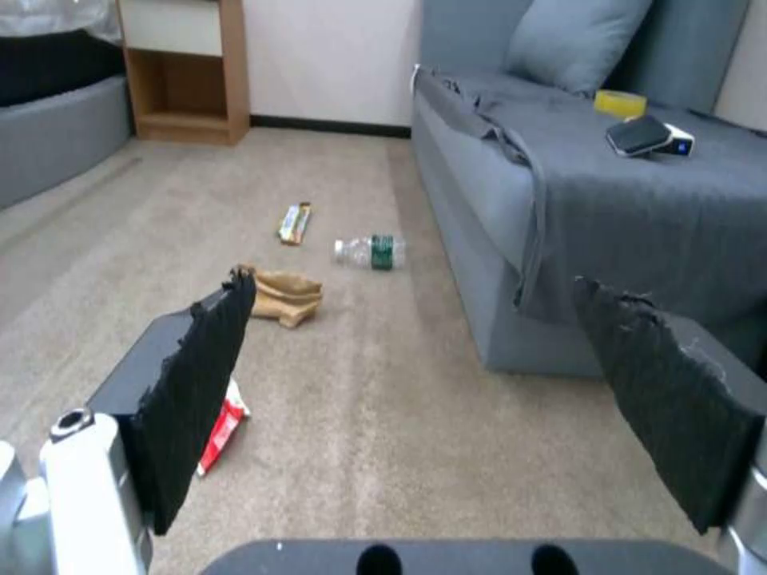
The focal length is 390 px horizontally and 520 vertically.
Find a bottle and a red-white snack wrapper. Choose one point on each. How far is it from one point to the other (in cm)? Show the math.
Bottle: pixel (379, 252), depth: about 96.7 cm
Red-white snack wrapper: pixel (236, 410), depth: about 57.6 cm
Gap across the image: about 29.1 cm
Depth gap = 96.7 - 57.6 = 39.1 cm
Total distance = sqrt(gap across the image^2 + depth gap^2) = sqrt(29.1^2 + 39.1^2) = 48.7 cm
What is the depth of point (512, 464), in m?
0.59
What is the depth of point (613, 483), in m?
0.58
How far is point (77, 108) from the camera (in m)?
1.26
